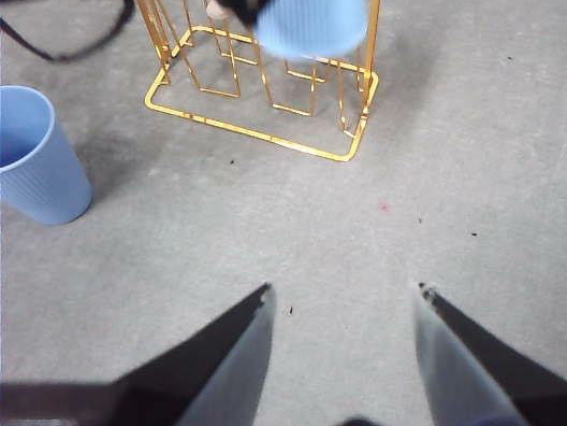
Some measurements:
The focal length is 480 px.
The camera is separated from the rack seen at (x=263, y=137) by 19.5 inches.
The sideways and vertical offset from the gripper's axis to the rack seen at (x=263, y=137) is 3.5 inches left and 1.8 inches down.
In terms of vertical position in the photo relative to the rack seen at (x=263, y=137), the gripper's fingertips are further down.
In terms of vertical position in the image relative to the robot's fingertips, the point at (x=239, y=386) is further down.
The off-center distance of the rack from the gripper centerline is 3.5 inches left.
